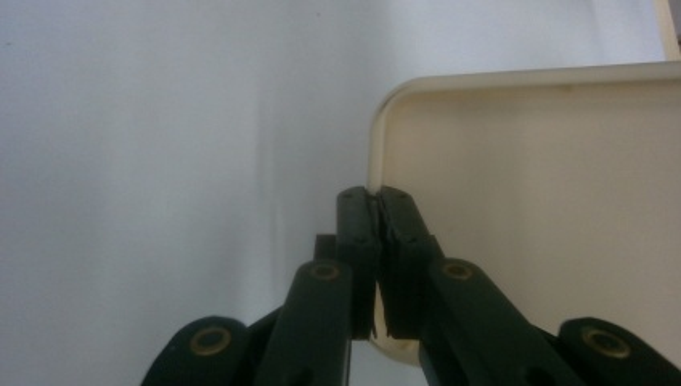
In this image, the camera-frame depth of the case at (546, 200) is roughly 12.7 centimeters.
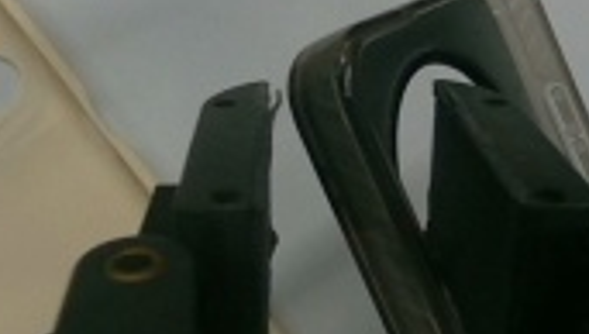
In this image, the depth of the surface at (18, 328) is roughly 20.1 centimeters.
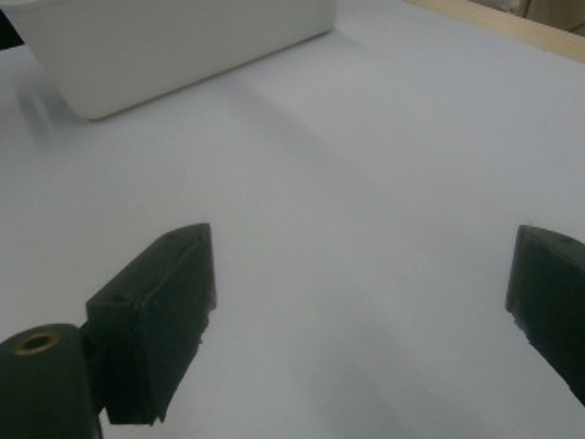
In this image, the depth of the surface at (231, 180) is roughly 26.9 centimeters.
